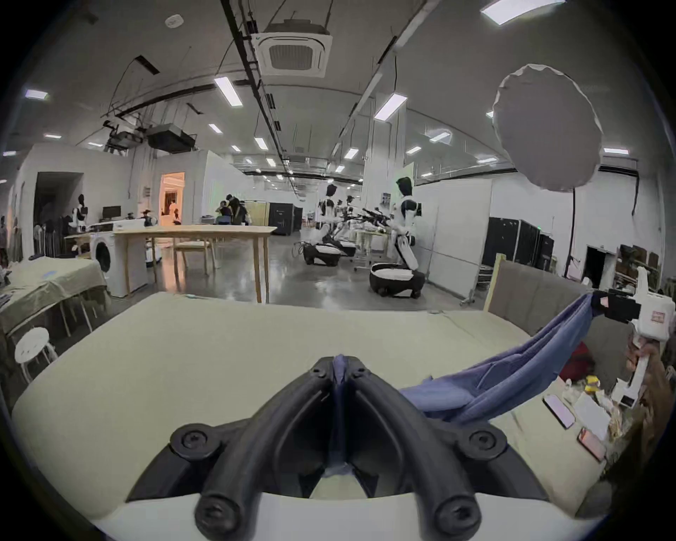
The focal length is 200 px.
How far is the spot at pixel (405, 217) from me, looking through this camera (meters)? No need to be exact. -> 2.3 m.
In terms of distance to the camera, which is greater: the spot at pixel (440, 268) or the spot at pixel (470, 119)? -> The spot at pixel (470, 119).
how far between the spot at pixel (440, 268) and the spot at pixel (470, 119)
Use meters. No need to be exact. -> 5.8 m.
Relative to the spot at pixel (221, 363), how far back does the spot at pixel (382, 161) sit (meters)? No need to be exact. -> 4.9 m.
Range to the spot at pixel (318, 134) (meters)? No need to be exact. -> 7.5 m.
distance from the spot at pixel (318, 134) to the spot at pixel (382, 161) (meters)? No need to be exact. -> 4.0 m.
Give me the depth of the spot at pixel (452, 308). Use meters. No need to be exact. -> 2.2 m.
